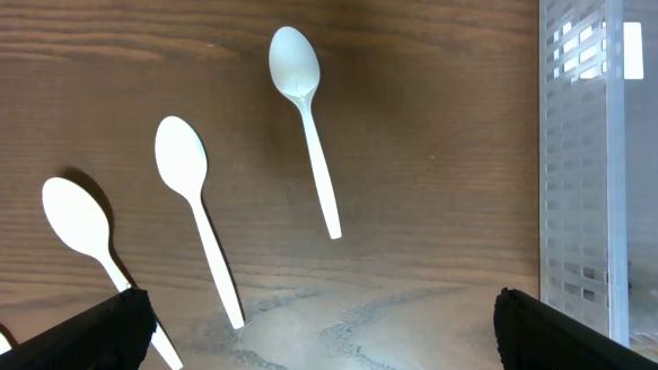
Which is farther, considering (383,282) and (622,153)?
(383,282)

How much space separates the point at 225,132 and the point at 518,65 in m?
0.23

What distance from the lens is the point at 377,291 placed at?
27.6cm

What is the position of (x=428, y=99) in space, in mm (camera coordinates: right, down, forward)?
(76, -66, 284)

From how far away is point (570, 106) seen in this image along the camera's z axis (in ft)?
0.79

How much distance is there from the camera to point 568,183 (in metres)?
0.24

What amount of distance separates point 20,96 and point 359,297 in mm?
308

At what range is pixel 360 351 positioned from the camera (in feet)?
0.90

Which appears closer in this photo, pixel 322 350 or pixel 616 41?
pixel 616 41

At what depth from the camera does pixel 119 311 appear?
0.08m

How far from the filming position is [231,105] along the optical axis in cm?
28.1

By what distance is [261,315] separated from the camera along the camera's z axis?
0.27 meters

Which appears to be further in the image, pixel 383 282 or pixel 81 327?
pixel 383 282

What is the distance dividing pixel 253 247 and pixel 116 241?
0.10m

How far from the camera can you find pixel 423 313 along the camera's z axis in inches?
10.86

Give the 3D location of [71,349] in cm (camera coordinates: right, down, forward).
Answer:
(-4.7, 3.0, 6.5)

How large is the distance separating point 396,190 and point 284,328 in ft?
0.44

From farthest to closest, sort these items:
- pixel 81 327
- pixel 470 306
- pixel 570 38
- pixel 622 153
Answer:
pixel 470 306, pixel 570 38, pixel 622 153, pixel 81 327

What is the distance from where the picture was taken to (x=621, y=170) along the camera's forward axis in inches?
7.84

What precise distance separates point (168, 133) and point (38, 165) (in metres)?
0.10

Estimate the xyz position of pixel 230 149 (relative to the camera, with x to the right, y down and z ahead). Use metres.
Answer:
(-0.076, -0.027, 0.279)

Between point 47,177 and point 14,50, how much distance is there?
0.11m

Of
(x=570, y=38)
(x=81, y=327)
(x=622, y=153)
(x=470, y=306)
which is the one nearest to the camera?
(x=81, y=327)
